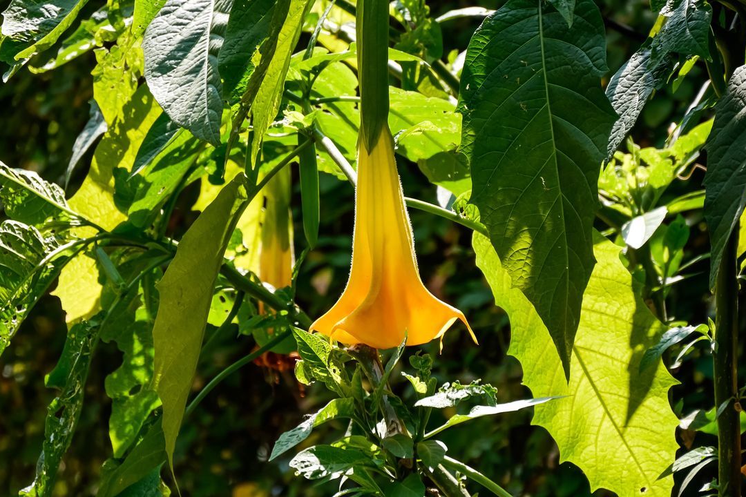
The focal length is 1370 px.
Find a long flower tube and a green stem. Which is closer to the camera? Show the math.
Long flower tube: at (385, 265), depth ≈ 88.5 cm
Green stem: at (409, 201), depth ≈ 111.6 cm
Compare the depths: 88.5 < 111.6
Answer: long flower tube
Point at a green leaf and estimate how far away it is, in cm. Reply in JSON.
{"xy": [190, 304], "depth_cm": 92.0}
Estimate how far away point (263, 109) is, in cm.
84.6
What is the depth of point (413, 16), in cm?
134.7
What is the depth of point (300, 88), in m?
1.150
